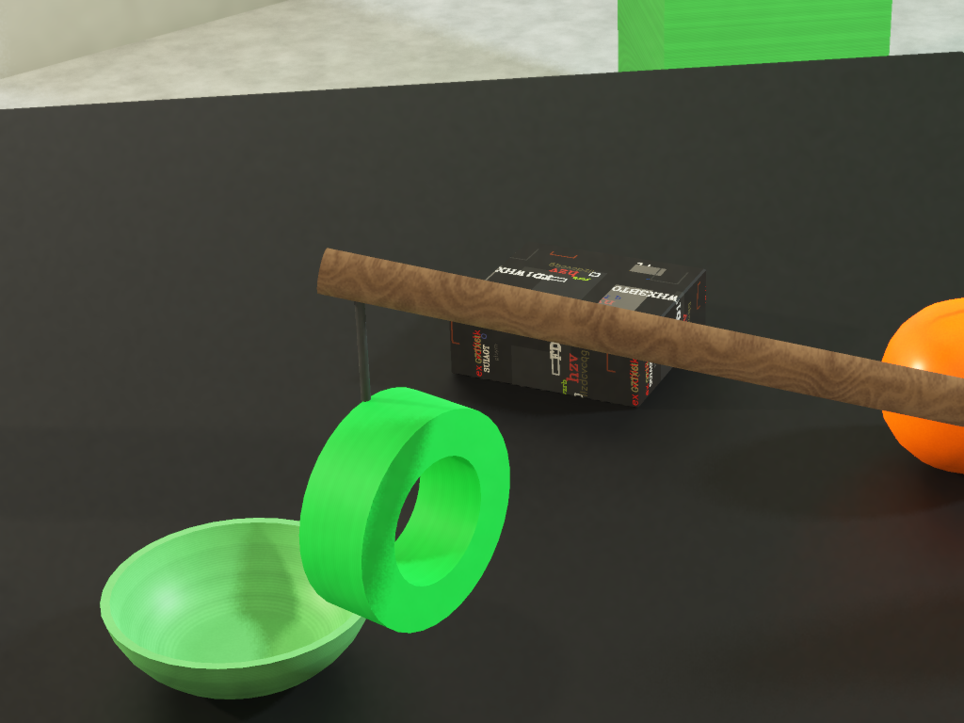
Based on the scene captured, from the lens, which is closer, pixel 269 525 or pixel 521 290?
pixel 521 290

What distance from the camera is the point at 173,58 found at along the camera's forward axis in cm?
330.2

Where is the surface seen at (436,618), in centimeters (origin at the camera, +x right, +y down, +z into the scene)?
(-1.1, 6.1, 48.5)

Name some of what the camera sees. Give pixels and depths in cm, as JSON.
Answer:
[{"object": "box", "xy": [586, 283], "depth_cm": 84.2}, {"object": "bowl", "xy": [225, 611], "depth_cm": 67.6}]

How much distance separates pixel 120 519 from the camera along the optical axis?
0.74 metres

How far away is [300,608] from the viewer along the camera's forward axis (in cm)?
67.4

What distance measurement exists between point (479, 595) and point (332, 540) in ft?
0.77

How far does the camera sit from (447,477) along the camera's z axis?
1.616ft

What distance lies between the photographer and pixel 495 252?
947 millimetres

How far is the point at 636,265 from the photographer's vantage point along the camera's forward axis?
0.86m

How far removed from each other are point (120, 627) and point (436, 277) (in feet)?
0.78

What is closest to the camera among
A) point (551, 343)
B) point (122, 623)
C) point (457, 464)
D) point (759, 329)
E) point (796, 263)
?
point (457, 464)

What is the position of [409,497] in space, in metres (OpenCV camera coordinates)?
(-0.027, 0.050, 0.748)

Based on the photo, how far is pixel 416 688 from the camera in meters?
0.64

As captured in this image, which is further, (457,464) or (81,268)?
(81,268)

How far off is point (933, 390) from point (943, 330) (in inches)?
11.32

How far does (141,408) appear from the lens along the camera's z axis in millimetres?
819

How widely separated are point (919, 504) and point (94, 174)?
0.51 meters
